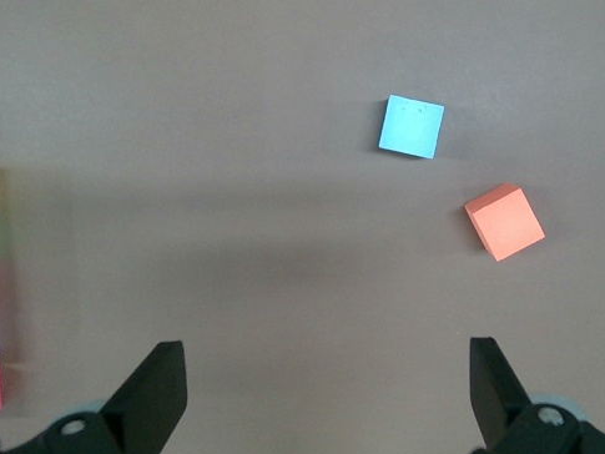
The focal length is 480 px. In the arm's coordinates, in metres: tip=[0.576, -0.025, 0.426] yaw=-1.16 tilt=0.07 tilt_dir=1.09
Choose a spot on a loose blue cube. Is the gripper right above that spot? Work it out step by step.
Loose blue cube: at (411, 127)
Spot straight below the gripper: (362, 197)
Error right in the picture ≈ 0.055 m
Error up in the picture ≈ 0.083 m
Picture right, in the arm's axes = (cos(yaw), sin(yaw)) = (cos(-1.16), sin(-1.16)) = (0.399, -0.917)
Picture up, in the arm's axes = (-sin(yaw), cos(yaw)) = (0.917, 0.399)
Move = error right * picture right + error up * picture up = 0.055 * (0.399, -0.917) + 0.083 * (0.917, 0.399) = (0.098, -0.017) m
Goal = tip + move = (0.576, -0.025) + (0.098, -0.017) = (0.674, -0.042) m
Length of the move = sqrt(0.098^2 + (-0.017)^2) = 0.099 m
Lined up (within 0.02 m)? 0.099 >= 0.02, so no
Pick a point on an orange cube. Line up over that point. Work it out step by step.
Orange cube: at (504, 222)
Spot straight below the gripper: (362, 197)
Error right in the picture ≈ 0.159 m
Error up in the picture ≈ -0.023 m
Picture right, in the arm's axes = (cos(yaw), sin(yaw)) = (cos(-1.16), sin(-1.16)) = (0.399, -0.917)
Picture up, in the arm's axes = (-sin(yaw), cos(yaw)) = (0.917, 0.399)
Move = error right * picture right + error up * picture up = 0.159 * (0.399, -0.917) + (-0.023) * (0.917, 0.399) = (0.042, -0.155) m
Goal = tip + move = (0.576, -0.025) + (0.042, -0.155) = (0.618, -0.180) m
Length of the move = sqrt(0.042^2 + (-0.155)^2) = 0.161 m
Lined up to begin with (within 0.02 m)? 0.161 >= 0.02, so no
